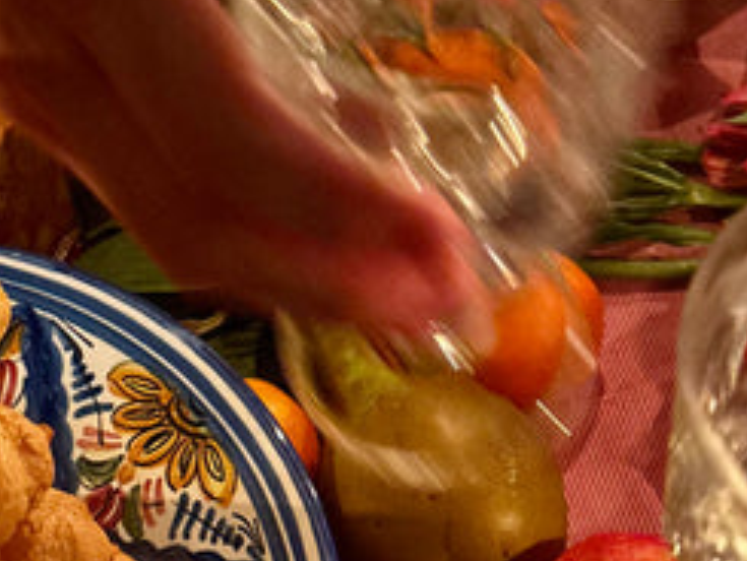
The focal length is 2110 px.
[INFO] depth at the orange fruit located at (541, 330): 78.6 centimetres
